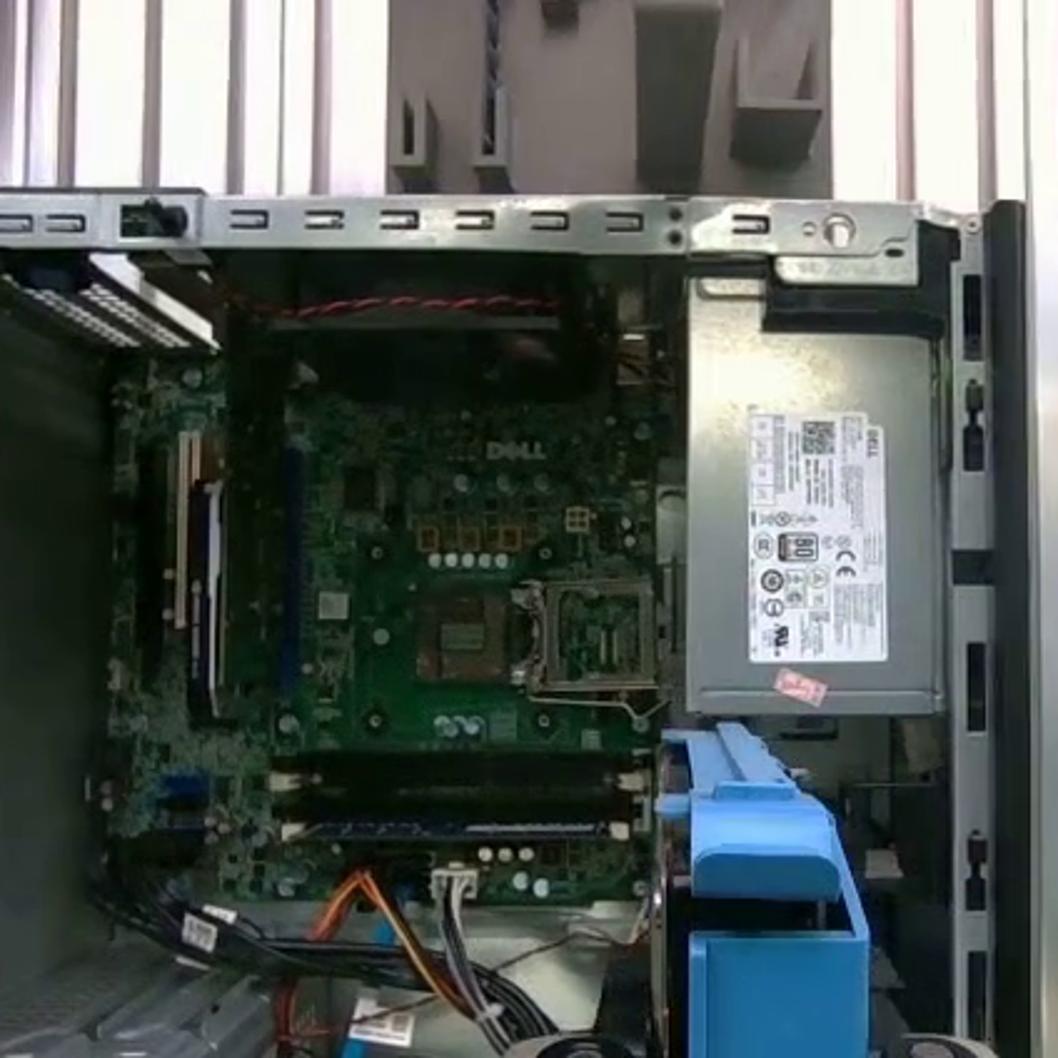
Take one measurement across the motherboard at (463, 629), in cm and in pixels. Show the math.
Physical size ≈ 24.5 cm
Edges: (113, 618), (662, 636)
Apparent size = √((662 - 113)² + (636 - 618)²) = 549 px
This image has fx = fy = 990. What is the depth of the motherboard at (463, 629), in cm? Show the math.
Distance from the camera = focal length · physical size / apparent size = 990 · 24.5 / 549 = 44.2 cm
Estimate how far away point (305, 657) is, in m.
0.439
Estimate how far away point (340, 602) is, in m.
0.440
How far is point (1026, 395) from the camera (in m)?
0.294
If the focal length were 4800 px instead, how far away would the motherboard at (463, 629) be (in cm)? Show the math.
Distance from the camera = focal length · physical size / apparent size = 4800 · 24.5 / 549 = 214.2 cm
